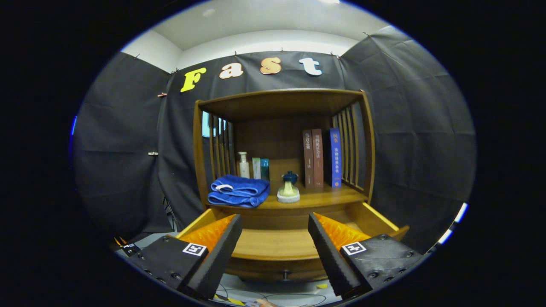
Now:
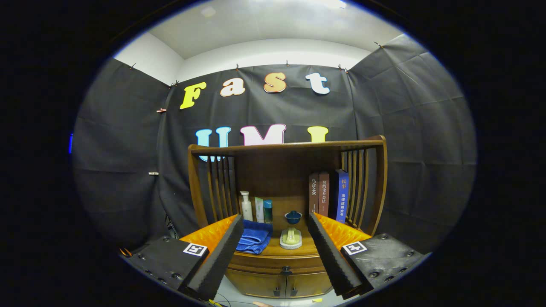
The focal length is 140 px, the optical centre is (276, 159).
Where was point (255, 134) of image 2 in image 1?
hidden
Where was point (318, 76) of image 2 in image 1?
[310, 61]
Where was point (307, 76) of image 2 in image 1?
[300, 60]
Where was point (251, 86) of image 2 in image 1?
[248, 69]
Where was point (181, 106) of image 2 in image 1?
[181, 90]
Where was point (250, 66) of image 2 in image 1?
[247, 53]
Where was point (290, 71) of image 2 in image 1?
[285, 56]
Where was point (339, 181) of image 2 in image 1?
[331, 136]
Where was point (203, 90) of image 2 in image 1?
[203, 74]
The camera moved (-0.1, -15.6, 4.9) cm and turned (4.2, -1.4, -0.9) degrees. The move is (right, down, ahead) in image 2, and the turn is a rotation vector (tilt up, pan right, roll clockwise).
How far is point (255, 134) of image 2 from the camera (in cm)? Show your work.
Match in image 1: hidden, so can't triangulate
Estimated depth ~ 99.2 cm
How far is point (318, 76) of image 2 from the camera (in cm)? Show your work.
Match in image 1: (310, 61)
Lens distortion: too large to triangulate
Estimated depth ~ 99.4 cm
